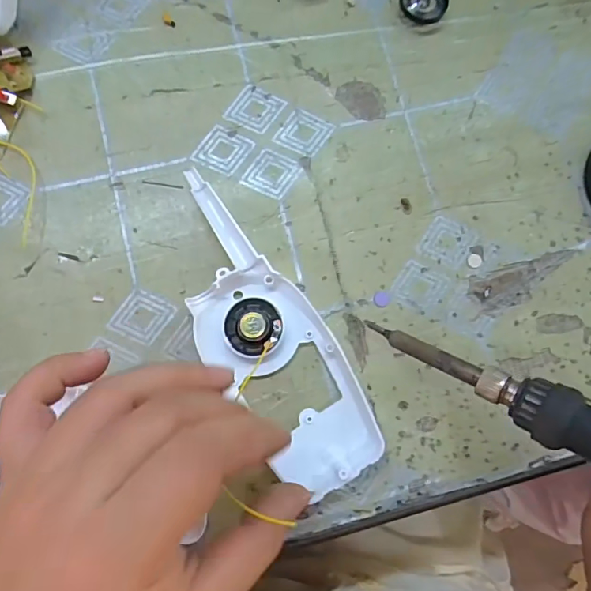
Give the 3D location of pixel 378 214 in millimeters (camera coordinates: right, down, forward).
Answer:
(46, -44, 249)

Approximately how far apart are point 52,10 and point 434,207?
9.53 inches

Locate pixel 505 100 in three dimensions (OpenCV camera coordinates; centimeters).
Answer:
(12.1, -11.3, 26.3)

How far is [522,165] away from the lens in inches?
10.11

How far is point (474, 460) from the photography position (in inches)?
8.93

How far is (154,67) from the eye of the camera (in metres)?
0.26

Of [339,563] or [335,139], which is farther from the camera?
[339,563]

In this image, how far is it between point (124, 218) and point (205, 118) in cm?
7.1

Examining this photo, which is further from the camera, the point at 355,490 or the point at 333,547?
the point at 333,547

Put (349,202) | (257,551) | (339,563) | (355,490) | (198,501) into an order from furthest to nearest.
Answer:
1. (339,563)
2. (349,202)
3. (355,490)
4. (257,551)
5. (198,501)

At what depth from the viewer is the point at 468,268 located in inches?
9.65

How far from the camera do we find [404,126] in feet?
0.84

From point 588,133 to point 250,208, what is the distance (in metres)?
0.20

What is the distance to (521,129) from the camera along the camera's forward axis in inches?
10.31

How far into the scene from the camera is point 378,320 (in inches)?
9.38

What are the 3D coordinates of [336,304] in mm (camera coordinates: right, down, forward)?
(21, 5, 238)

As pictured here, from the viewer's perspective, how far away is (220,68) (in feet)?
0.84

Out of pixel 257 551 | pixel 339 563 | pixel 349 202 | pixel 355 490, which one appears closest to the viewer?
pixel 257 551

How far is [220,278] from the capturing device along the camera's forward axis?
223 millimetres

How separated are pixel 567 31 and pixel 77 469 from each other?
339 mm

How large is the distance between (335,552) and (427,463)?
0.14 m

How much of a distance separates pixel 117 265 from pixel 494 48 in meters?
0.25
